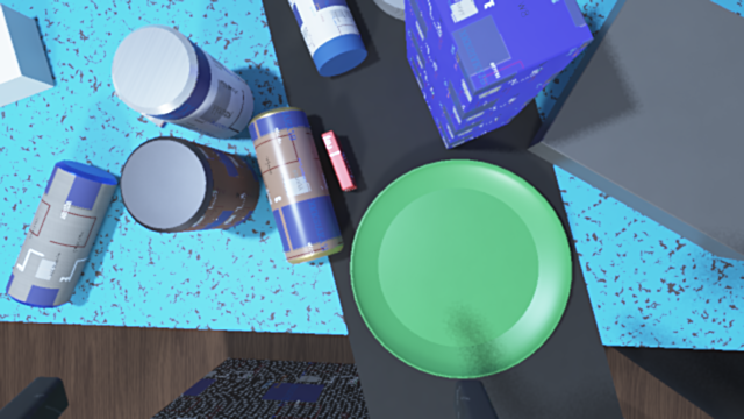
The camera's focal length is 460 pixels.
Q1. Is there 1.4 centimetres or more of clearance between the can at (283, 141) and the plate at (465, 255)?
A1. No.

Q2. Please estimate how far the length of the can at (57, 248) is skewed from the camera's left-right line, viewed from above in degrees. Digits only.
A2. 67

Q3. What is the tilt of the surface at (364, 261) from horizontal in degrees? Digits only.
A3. 25

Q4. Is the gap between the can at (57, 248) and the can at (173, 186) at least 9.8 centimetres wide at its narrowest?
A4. No.

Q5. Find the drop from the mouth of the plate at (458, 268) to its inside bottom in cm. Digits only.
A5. 1.3

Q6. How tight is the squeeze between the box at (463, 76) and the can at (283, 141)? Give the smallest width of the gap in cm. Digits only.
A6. 10.6

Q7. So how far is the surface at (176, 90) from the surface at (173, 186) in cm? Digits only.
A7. 7.0

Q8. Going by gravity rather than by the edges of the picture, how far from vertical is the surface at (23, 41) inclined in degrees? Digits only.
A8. 0

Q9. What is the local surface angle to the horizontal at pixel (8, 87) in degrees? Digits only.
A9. 89

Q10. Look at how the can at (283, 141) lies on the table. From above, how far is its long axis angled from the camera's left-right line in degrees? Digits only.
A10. 74

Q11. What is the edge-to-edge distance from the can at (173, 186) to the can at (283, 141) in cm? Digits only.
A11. 1.3

